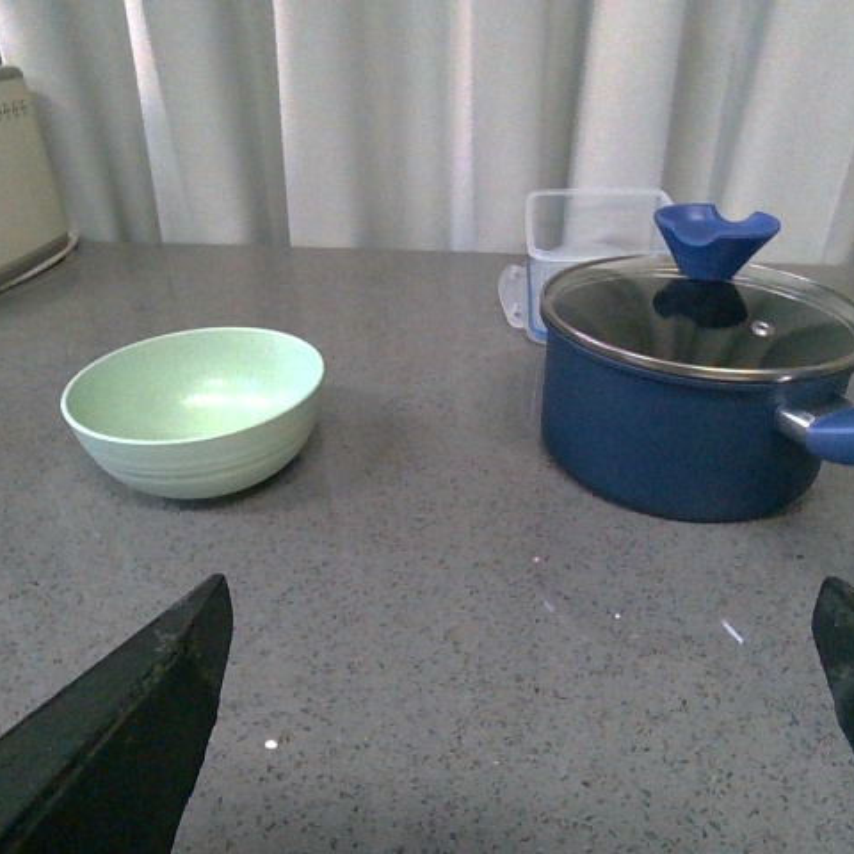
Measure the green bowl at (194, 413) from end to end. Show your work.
True size ≈ 12.7 cm
Edges: (63, 412), (317, 412)
Apparent size = 317 - 63 = 254 px
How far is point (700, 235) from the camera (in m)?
0.358
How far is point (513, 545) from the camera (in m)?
0.355
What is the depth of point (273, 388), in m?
0.442
